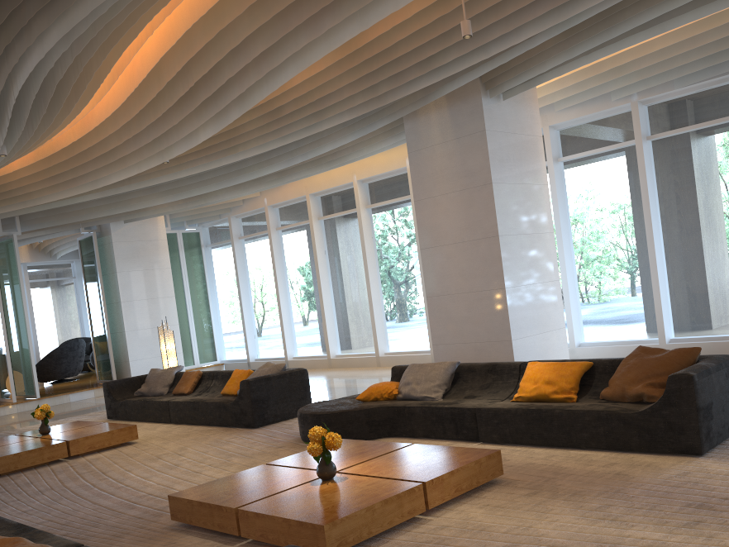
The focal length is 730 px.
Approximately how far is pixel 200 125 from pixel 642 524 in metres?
6.74

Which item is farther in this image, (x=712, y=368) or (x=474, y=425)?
(x=474, y=425)

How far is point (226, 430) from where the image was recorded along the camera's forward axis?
8635 millimetres

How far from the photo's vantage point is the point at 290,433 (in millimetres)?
7830

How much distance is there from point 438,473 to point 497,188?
16.1ft

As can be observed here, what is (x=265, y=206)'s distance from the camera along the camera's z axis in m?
15.7

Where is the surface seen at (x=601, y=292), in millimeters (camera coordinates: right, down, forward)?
(3469, 270, 10591)

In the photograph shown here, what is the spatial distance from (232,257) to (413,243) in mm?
5593

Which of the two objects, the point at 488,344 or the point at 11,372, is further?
the point at 11,372

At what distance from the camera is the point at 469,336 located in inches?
356

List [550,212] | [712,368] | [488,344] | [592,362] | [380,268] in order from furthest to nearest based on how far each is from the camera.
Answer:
[380,268]
[550,212]
[488,344]
[592,362]
[712,368]

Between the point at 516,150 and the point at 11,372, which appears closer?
the point at 516,150

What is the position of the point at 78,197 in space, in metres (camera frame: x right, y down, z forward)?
(-4.71, -1.24, 12.43)

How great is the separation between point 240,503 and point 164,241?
1259 centimetres

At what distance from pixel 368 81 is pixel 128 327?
9389mm

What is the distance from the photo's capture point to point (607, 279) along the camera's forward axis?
1051cm

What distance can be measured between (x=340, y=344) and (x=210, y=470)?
8.25 m

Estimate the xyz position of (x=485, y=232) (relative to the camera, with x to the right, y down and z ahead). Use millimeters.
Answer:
(1450, -489, 8750)

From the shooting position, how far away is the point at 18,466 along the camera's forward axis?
7.64 m

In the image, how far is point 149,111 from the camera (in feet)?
29.5

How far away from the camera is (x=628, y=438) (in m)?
5.12

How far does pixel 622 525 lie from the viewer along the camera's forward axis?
373cm

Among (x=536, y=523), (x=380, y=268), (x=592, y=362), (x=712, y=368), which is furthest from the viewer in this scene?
(x=380, y=268)
